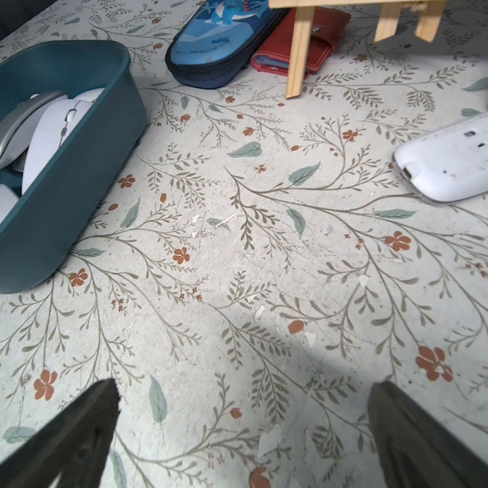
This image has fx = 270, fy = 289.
Relative to where the gripper currently aims, the long white mouse at (467, 158) lies 153 millimeters right and 50 millimeters up.
The fingertips would draw even with the long white mouse at (467, 158) after a forward move of 132 millimeters.
